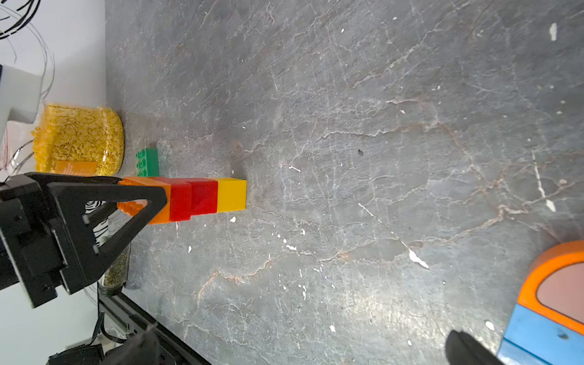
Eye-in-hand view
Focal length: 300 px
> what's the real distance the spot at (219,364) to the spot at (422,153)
35.4 cm.
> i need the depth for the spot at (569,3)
15.3 cm.
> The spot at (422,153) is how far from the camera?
20.8 cm.
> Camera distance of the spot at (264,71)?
31.9 cm.
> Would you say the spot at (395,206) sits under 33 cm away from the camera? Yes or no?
Yes.
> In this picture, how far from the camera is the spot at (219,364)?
39.1 cm.
